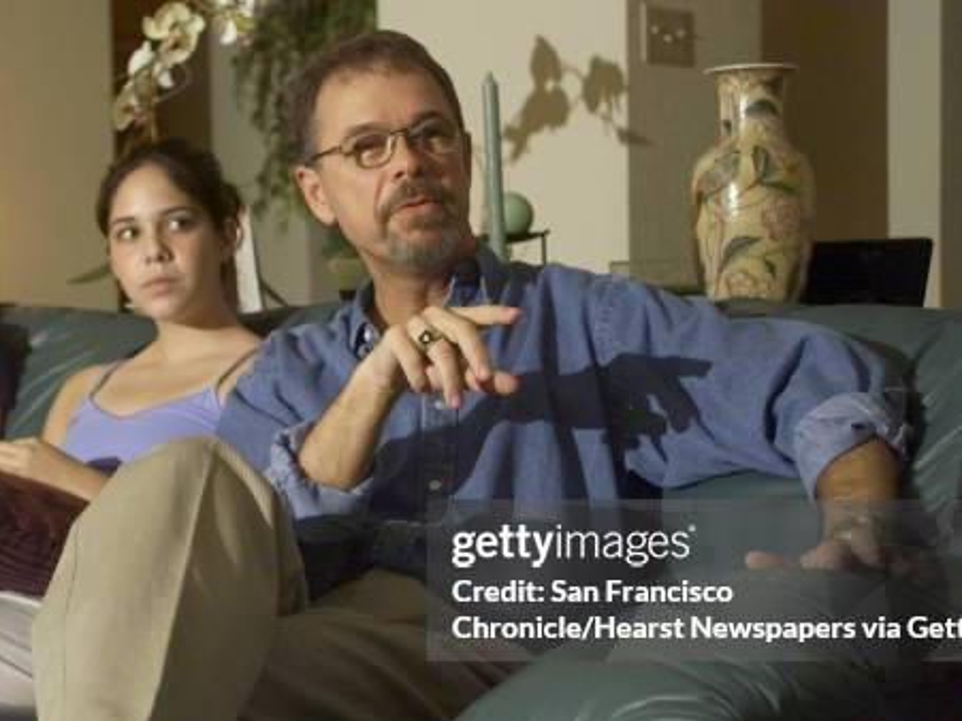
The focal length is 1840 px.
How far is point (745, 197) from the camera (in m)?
2.227
